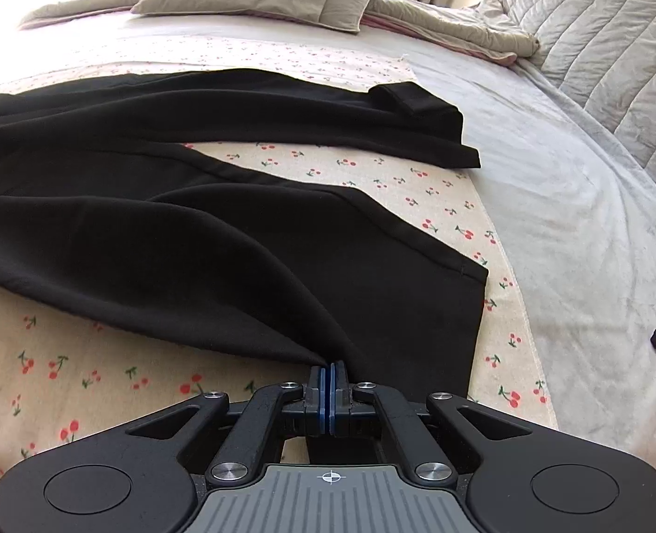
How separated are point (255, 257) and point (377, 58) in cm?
59.9

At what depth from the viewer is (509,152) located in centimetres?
43.1

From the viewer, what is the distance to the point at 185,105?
288 mm

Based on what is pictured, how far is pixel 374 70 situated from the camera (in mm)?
528

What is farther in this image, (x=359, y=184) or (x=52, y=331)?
(x=359, y=184)

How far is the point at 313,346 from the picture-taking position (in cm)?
15.5

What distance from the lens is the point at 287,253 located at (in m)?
0.224

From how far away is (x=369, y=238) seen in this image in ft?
0.807

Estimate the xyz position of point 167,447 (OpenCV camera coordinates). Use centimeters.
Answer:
(-3.3, 3.7, 5.9)

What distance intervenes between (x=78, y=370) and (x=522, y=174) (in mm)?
499

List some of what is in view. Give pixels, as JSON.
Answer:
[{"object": "quilted grey cover", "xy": [610, 57]}]

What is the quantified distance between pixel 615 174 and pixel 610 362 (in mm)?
536

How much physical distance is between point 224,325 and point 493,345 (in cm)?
17.4

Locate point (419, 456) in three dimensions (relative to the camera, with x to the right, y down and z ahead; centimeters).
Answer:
(1.8, 3.7, 5.8)

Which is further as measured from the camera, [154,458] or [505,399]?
[505,399]

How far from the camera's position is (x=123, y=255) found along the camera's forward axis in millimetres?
156

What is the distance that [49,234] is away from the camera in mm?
151

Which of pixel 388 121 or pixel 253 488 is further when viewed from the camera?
pixel 388 121
